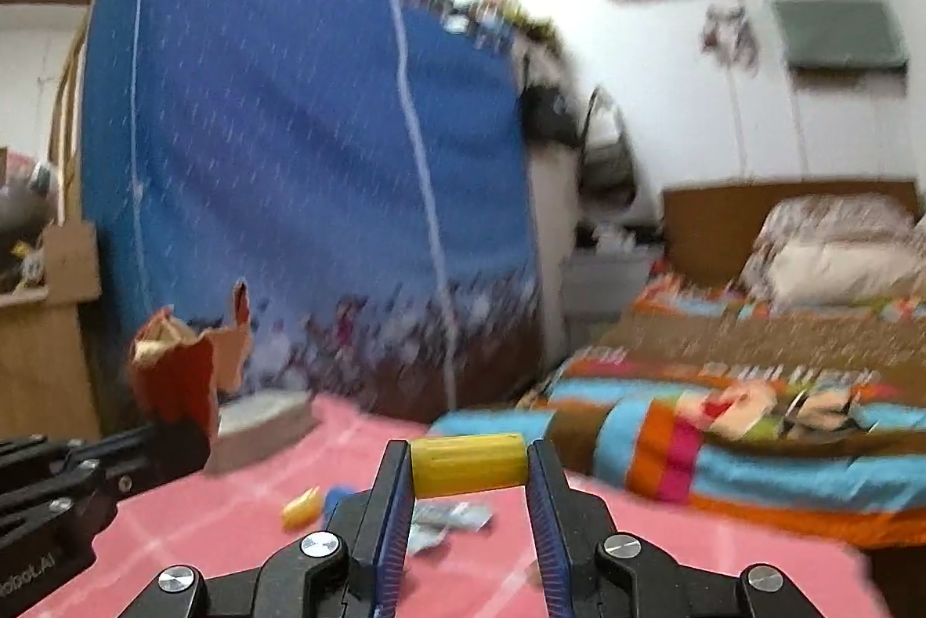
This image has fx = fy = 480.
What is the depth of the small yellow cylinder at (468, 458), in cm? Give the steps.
Actual size ≈ 1.5 cm
Endpoints: (467, 435), (471, 493)
Size in pixels = √((471 − 467)² + (493 − 435)²) = 58 px
Distance from the camera = focal length × actual size / size in pixels = 480 × 1.5 / 58 = 12.4 cm
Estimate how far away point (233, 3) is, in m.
0.788
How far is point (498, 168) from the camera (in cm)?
166.3
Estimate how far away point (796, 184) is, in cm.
182.9
